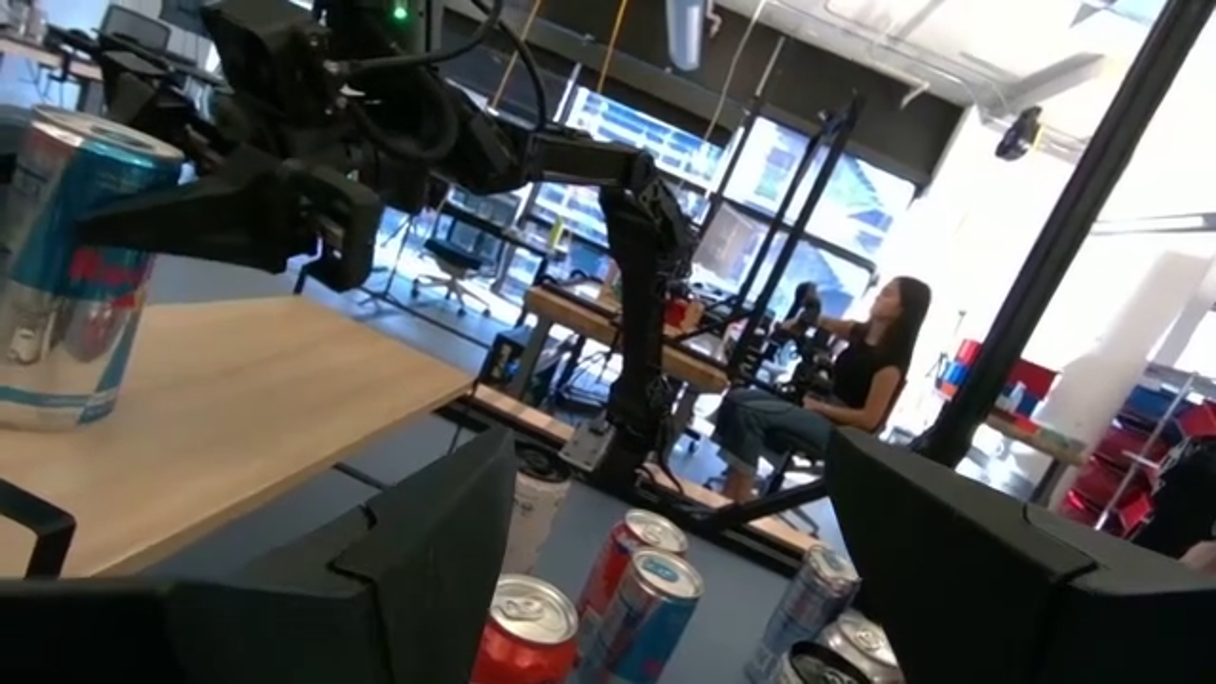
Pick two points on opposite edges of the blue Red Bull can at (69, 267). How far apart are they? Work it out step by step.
True size ≈ 14.0 cm
Edges: (26, 426), (110, 122)
Apparent size = √((110 - 26)² + (426 - 122)²) = 315 px
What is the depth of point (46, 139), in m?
0.247
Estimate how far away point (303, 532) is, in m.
0.516
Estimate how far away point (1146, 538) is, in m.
0.808
